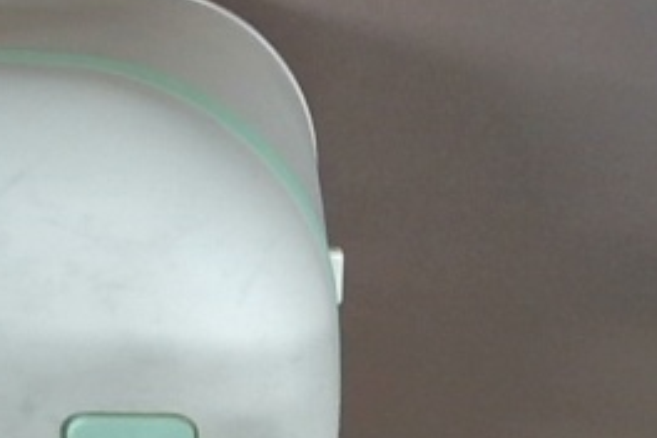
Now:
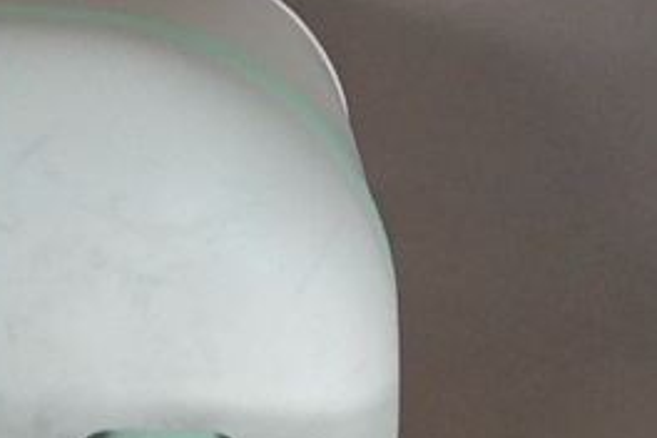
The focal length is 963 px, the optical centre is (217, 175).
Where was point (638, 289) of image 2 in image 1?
[589, 283]
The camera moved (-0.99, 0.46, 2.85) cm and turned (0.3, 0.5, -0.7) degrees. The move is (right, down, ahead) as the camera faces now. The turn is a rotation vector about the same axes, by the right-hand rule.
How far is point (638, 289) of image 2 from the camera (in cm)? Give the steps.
Match in image 1: (589, 283)
Lens distortion: small
Corrected for the turn = (589, 283) rotated by (-0.3, -0.5, 0.7) degrees = (578, 292)
Parallax in x = 578 - 638 = -60 px
Pixels from centre = 578 - 217 = 361 px
Depth = (focal length * move right - pixels from centre * move ahead) / parallax = (963 * (-0.99) - 361 * 2.85) / (-60) = (-953.37 - 1028.85) / (-60) = -1982.22 / (-60) = 33.0 cm
